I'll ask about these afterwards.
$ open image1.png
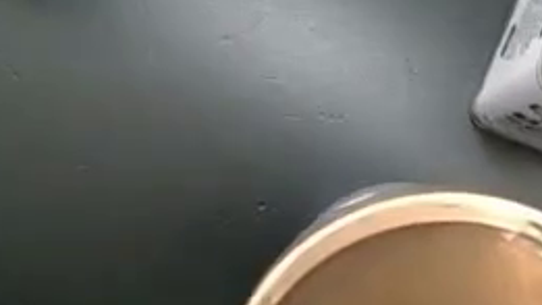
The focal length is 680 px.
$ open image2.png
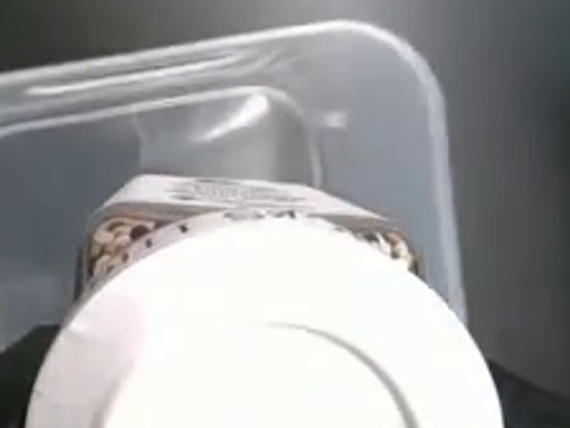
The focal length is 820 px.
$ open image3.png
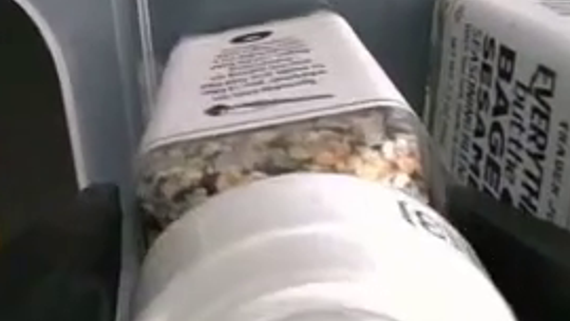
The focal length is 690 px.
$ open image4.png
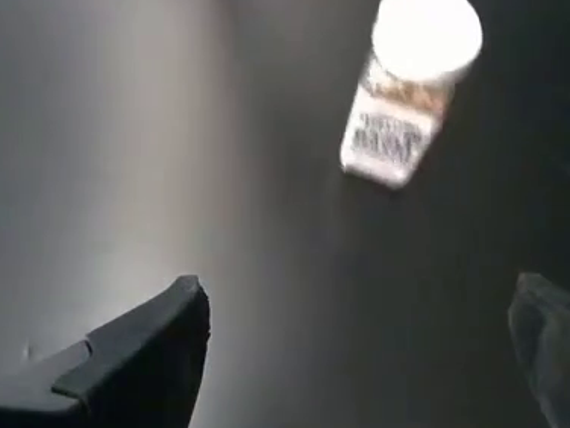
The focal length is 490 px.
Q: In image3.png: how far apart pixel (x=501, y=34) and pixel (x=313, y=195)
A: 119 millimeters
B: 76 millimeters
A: B
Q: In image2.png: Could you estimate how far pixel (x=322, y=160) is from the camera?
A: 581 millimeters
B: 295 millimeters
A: B
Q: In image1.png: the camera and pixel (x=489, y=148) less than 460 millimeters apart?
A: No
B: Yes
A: B
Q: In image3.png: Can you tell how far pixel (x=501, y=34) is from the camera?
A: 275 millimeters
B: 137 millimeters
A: B
